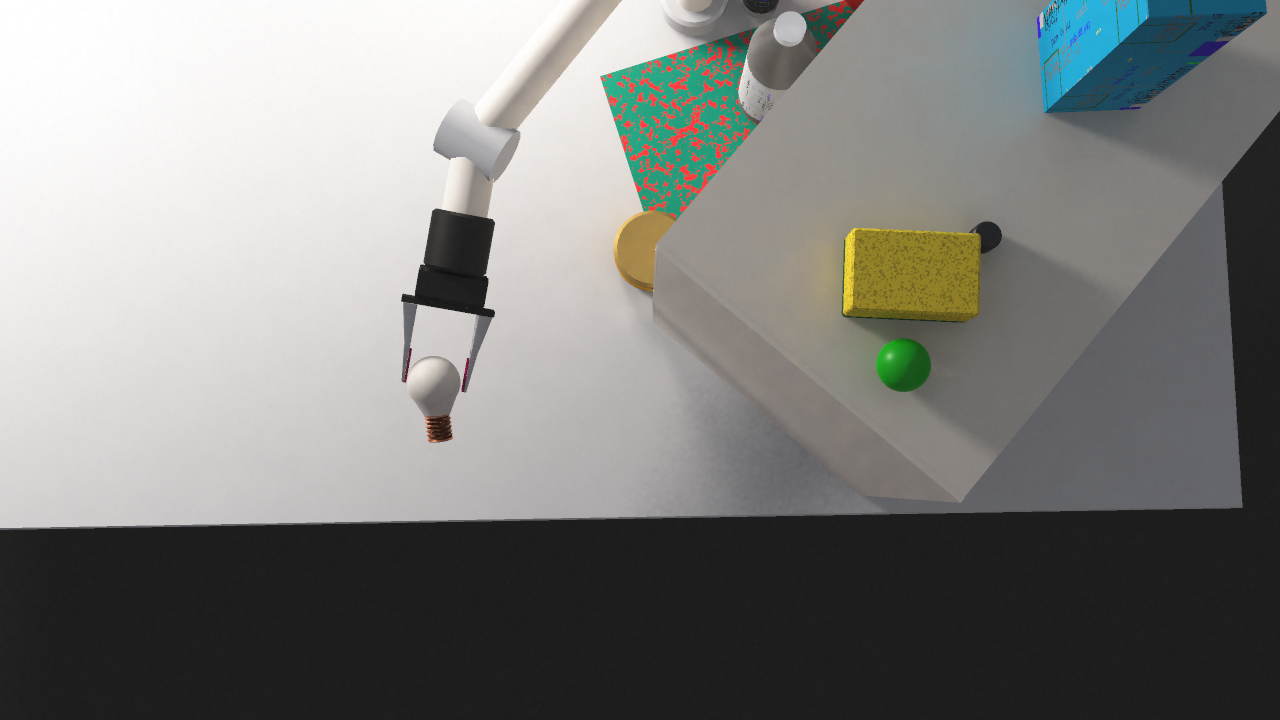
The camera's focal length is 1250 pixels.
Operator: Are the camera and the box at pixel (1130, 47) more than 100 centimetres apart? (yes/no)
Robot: No
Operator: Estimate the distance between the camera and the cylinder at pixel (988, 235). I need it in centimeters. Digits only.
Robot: 93
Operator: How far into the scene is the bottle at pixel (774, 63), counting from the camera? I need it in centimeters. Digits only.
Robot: 123
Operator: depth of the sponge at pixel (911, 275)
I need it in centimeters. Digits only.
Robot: 91
